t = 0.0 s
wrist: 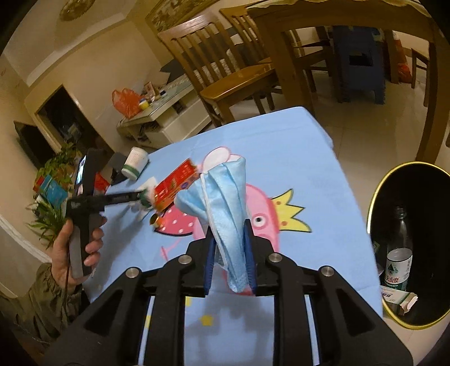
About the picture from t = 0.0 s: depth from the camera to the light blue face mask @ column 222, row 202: 11.5 centimetres.
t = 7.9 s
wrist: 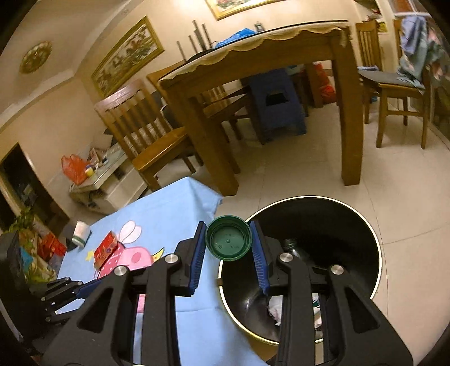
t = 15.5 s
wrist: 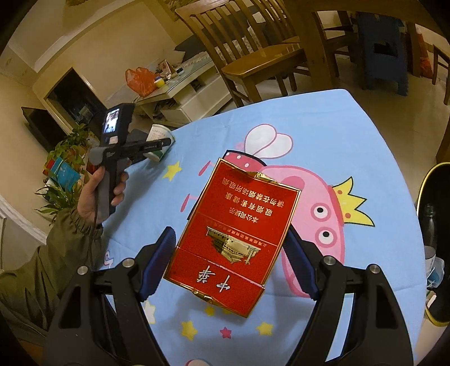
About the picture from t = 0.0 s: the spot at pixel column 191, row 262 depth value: 7.5 centimetres.
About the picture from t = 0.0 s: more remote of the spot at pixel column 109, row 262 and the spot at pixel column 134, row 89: The spot at pixel column 134, row 89.
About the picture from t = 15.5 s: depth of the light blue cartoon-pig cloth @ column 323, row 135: 22.0 centimetres.
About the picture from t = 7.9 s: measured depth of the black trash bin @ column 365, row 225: 19.6 centimetres.
